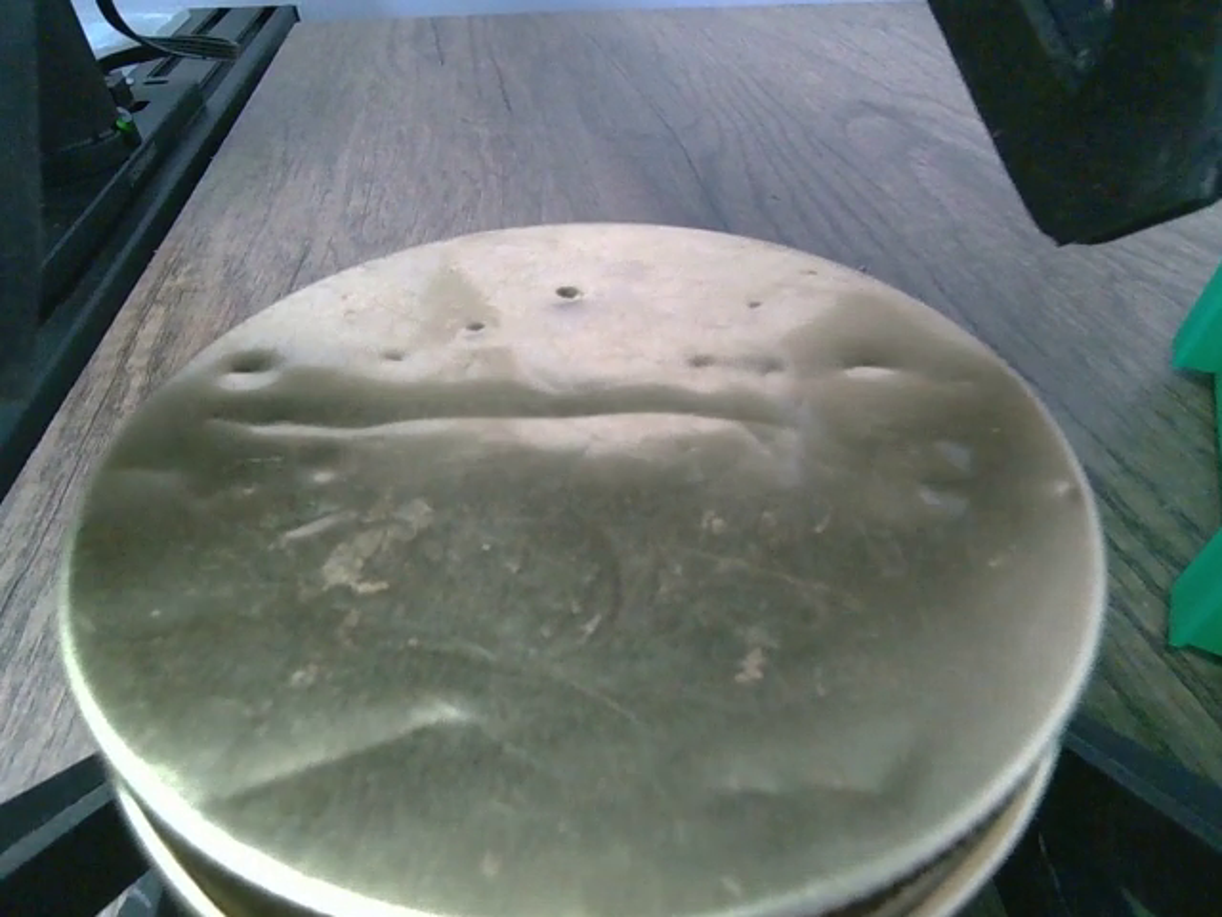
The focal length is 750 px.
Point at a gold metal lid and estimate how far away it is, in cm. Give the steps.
Location: (558, 572)
Endpoints: (67, 571), (1102, 571)
Size in the image = 1102 - 67 = 1035 px
Physical size ≈ 7.5 cm
Distance = focal length * physical size / size in the image = 750 * 7.5 / 1035 = 5.4 cm
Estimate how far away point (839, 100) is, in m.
0.35
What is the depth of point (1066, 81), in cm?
6.6
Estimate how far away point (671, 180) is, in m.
0.28
